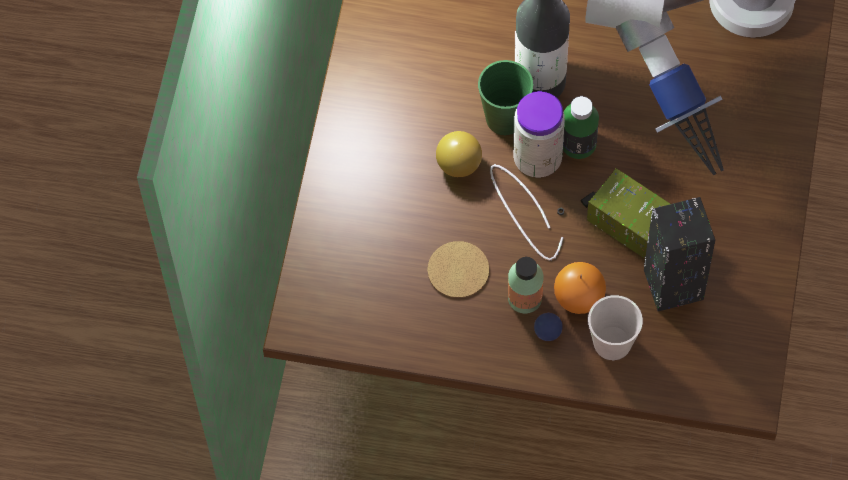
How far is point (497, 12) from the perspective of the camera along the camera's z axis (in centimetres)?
384.7

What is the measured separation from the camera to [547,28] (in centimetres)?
359.8

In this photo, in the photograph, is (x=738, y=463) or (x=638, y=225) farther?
(x=738, y=463)

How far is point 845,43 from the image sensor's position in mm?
4825

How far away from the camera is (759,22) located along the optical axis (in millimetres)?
3791

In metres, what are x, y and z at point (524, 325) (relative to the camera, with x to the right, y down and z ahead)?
(0.142, 0.121, 3.628)

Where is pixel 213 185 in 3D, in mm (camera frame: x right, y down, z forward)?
(-293, -76, 3578)

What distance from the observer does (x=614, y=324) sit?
3.615 metres

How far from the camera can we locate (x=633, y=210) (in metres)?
3.635

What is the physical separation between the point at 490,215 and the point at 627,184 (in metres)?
0.204

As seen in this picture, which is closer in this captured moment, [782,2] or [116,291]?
[782,2]

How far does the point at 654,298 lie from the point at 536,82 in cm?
36.2

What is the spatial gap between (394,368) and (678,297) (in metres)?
0.410

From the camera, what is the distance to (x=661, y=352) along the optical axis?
360.7 cm

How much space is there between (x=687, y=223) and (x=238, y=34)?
2.225 ft

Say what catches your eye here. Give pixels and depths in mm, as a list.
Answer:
- box (624, 210): 3635 mm
- ball (548, 326): 3585 mm

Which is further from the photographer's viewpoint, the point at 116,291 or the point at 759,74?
the point at 116,291

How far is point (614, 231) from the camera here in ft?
12.018
